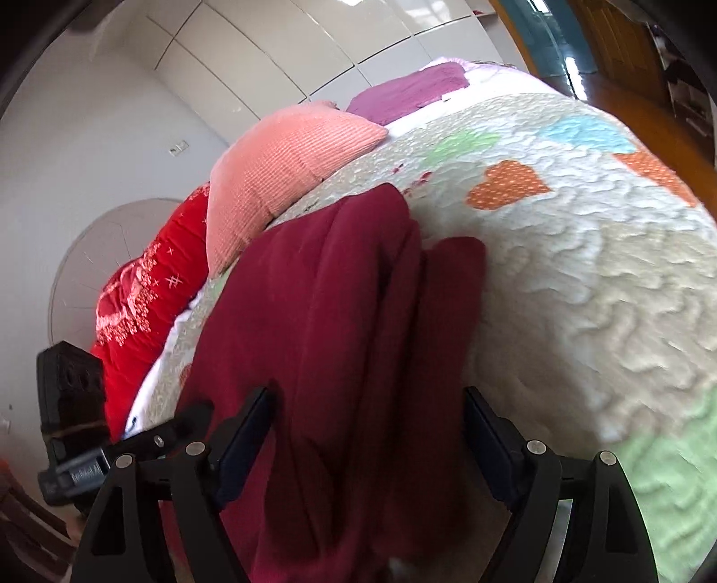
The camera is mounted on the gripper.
How far away does the spot at pixel <193, 154> sit from the point where this was shot? Its depth is about 1.55 m.
quick q: the spot at pixel <204, 126> farther from cam than the spot at pixel <158, 181>? True or false? True
the depth at the spot at pixel <495, 128>? It's about 0.21 m away.
Estimate depth: the spot at pixel <182, 224>. 0.59 m or so.
what is the distance from camera to the spot at pixel <339, 93> minus the distance to the spot at pixel <252, 258> Close to 1.18 m.
Measure how far the spot at pixel <193, 154> and the spot at pixel <339, 93> are from each other. Roughly 1.15 m in a straight line.
Determine the distance from the spot at pixel <204, 126> to the spot at pixel <158, 181>. Somewhere around 0.70 m.
How far is the spot at pixel <252, 258> located from the spot at pixel <182, 224>? Close to 0.57 m.
